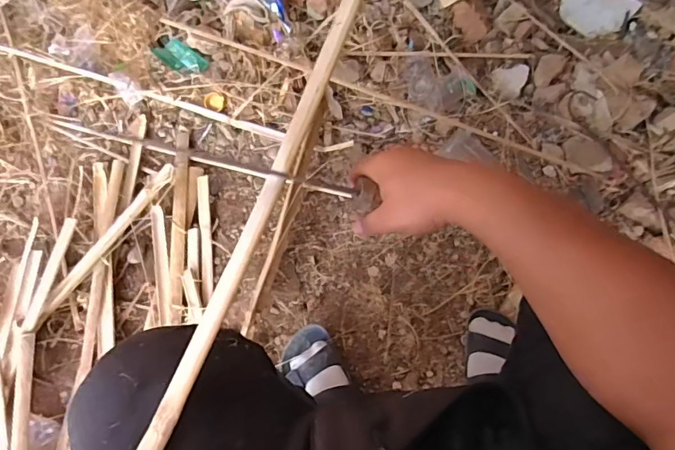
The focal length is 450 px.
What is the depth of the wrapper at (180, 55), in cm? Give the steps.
Opposite edges: (158, 45), (203, 73)
Actual size ≈ 11.1 cm
Apparent size = √((203 - 158)² + (73 - 45)²) = 53 px
Depth = focal length × actual size / apparent size = 450 × 11.1 / 53 = 94.2 cm
